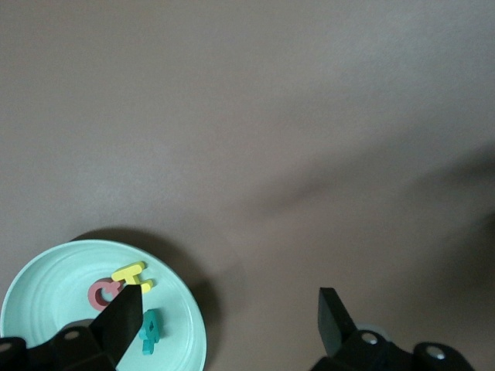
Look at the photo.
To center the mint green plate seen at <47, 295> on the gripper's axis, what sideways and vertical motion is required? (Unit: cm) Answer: It's 19.3 cm left and 5.6 cm down in the gripper's frame.
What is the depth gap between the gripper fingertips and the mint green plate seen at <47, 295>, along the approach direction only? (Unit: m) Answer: Around 0.128 m forward.
